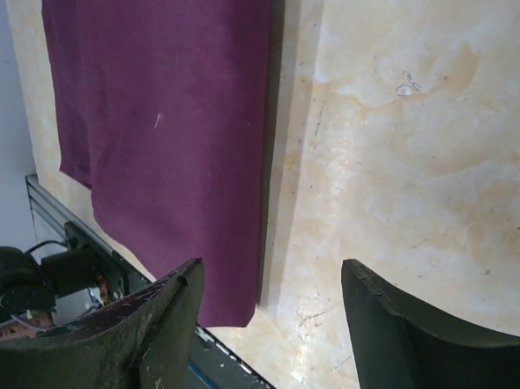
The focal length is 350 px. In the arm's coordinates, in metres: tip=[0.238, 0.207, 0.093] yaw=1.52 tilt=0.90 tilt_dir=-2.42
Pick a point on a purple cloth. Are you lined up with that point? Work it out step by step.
Purple cloth: pixel (159, 81)
Spot straight below the gripper: (364, 220)
Offset right in the image ≈ -0.114 m
Offset up in the image ≈ 0.081 m
Image right, in the arm's axes = (cos(yaw), sin(yaw)) = (cos(1.52), sin(1.52)) = (0.051, 0.999)
Image up, in the arm's axes = (-sin(yaw), cos(yaw)) = (-0.999, 0.051)
Move = offset right × image right + offset up × image up = -0.114 × (0.051, 0.999) + 0.081 × (-0.999, 0.051) = (-0.087, -0.110) m
New position = tip + move = (0.238, 0.207) + (-0.087, -0.110) = (0.151, 0.097) m
Distance to move = √((-0.087)² + (-0.110)²) = 0.140 m
Lined up (within 0.02 m)? 0.140 ≥ 0.02, so no
